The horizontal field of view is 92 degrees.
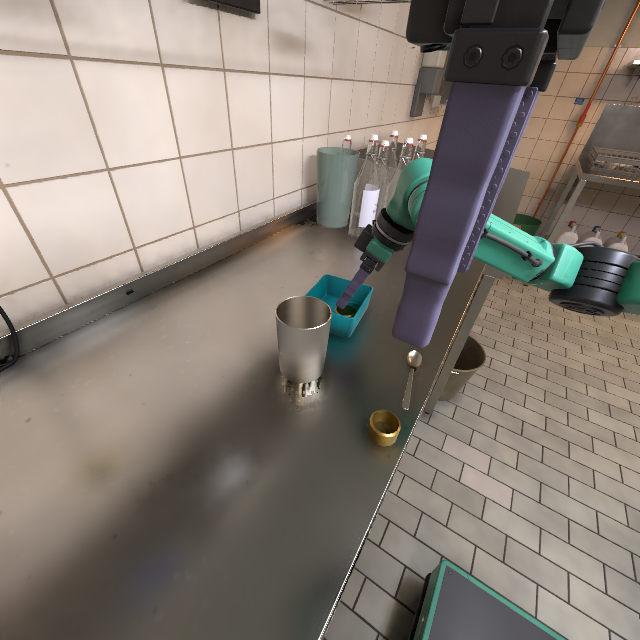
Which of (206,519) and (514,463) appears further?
(514,463)

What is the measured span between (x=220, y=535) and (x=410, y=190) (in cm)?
47.8

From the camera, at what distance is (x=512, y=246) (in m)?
0.406

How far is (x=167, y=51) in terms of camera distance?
0.554m

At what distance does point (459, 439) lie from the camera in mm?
1453

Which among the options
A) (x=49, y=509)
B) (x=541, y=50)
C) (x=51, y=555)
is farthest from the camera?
(x=49, y=509)

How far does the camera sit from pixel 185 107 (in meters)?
0.618

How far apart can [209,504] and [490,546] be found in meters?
1.227

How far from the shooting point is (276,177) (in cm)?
92.2

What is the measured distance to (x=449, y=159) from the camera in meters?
0.097

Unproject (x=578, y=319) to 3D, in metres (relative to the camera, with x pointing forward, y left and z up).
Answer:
(2.300, -1.932, 0.004)

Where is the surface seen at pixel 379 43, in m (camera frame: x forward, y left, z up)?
(1.122, -0.217, 1.008)

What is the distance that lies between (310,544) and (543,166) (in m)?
3.511

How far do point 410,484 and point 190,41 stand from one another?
1525 mm

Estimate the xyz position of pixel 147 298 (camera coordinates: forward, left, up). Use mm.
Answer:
(671, 376, 47)

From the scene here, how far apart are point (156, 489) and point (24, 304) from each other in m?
0.403

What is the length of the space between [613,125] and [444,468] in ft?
9.696

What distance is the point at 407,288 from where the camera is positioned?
13.1cm

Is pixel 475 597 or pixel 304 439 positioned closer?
pixel 304 439

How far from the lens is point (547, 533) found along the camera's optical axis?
1.163 meters

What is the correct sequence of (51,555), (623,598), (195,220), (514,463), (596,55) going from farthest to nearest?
1. (596,55)
2. (514,463)
3. (623,598)
4. (195,220)
5. (51,555)

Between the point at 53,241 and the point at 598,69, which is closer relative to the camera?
the point at 53,241

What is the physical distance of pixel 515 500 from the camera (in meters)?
1.251
